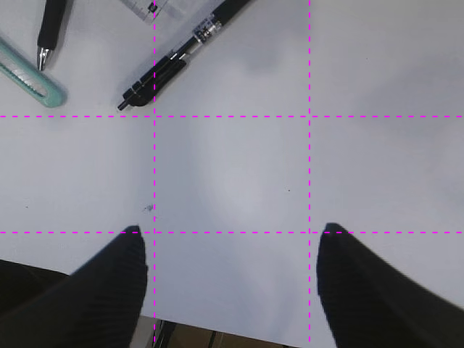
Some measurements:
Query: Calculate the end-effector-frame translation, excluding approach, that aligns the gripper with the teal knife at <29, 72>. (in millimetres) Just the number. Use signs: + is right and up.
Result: -136, +26
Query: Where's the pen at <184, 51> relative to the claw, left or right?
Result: left
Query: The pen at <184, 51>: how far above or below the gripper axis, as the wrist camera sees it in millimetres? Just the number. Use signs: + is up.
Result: +40
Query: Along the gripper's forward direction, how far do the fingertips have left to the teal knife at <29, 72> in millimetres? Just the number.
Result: 155
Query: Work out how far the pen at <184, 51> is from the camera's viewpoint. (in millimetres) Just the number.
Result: 247
